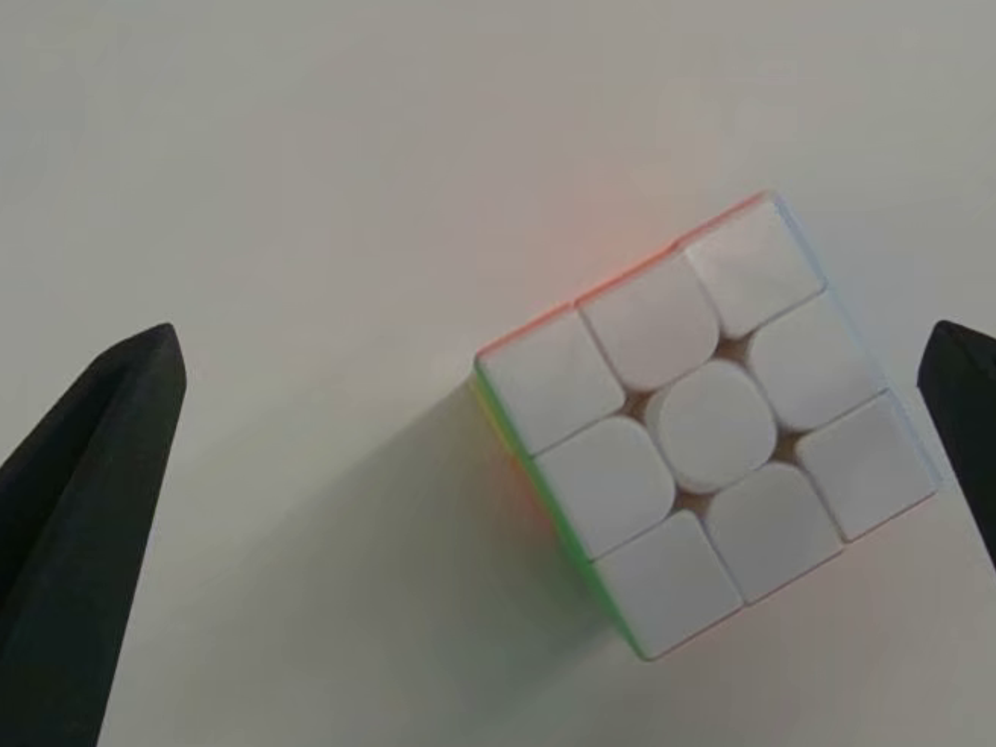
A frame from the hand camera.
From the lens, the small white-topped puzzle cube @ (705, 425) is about 6.1 in away.
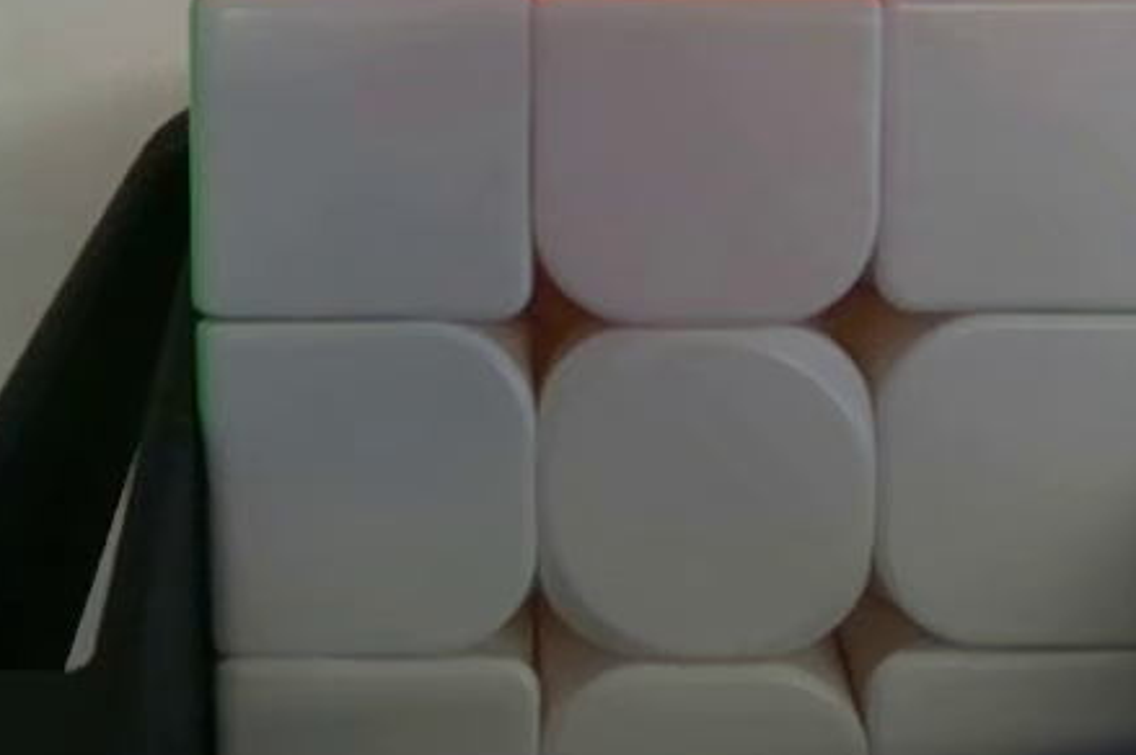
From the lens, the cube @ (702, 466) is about 4.0 in away.
